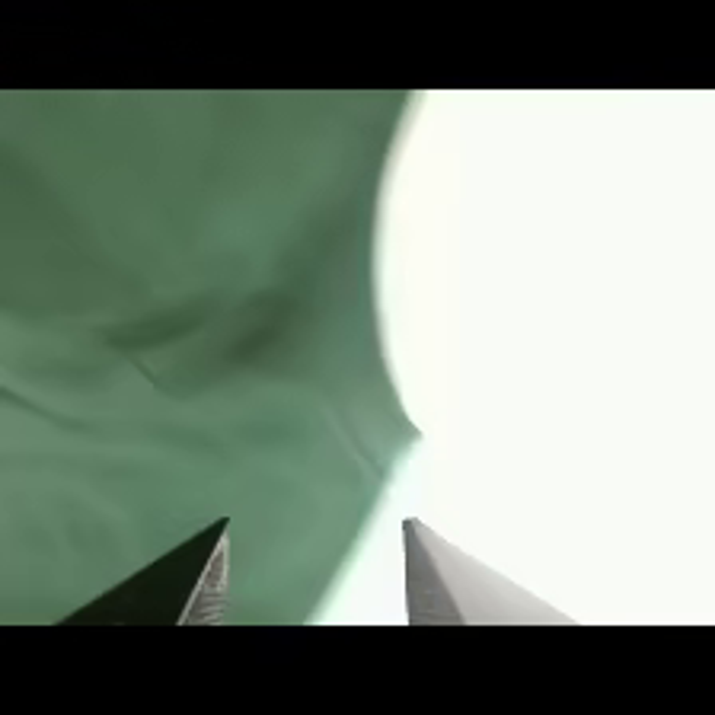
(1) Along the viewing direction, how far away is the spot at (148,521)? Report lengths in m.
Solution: around 0.299 m
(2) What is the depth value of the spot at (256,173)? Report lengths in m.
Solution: around 0.217 m
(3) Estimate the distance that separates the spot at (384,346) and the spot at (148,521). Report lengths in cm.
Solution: around 12.7 cm
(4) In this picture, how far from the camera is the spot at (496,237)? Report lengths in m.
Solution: around 0.218 m
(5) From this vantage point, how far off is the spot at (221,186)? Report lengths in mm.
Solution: around 221 mm
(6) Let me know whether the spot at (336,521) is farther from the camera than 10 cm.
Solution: yes
